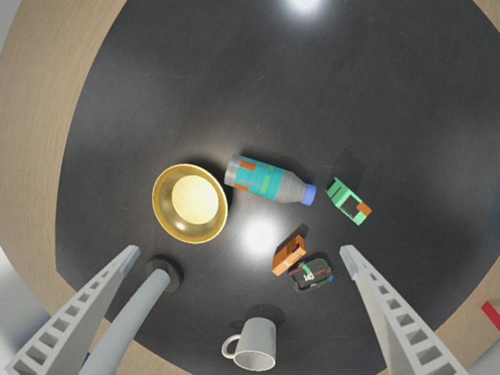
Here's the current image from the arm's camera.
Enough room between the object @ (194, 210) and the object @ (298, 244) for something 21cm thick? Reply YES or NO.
NO
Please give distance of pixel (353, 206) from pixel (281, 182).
roughly 10cm
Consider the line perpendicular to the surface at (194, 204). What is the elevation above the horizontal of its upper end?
roughly 90°
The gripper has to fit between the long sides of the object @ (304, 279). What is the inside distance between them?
roughly 5cm
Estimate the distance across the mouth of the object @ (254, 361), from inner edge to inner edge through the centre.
roughly 8cm
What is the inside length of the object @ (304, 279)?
roughly 6cm
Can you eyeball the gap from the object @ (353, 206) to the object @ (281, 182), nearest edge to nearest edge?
roughly 2cm
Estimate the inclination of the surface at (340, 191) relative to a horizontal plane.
roughly 90°
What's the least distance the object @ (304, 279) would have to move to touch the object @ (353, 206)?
roughly 10cm
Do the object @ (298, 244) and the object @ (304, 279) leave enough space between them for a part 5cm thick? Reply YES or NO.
NO
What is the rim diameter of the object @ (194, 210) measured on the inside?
roughly 13cm
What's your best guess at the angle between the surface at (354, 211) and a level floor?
roughly 0°
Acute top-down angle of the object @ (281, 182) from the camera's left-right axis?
roughly 16°
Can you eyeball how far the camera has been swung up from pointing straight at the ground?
roughly 16°
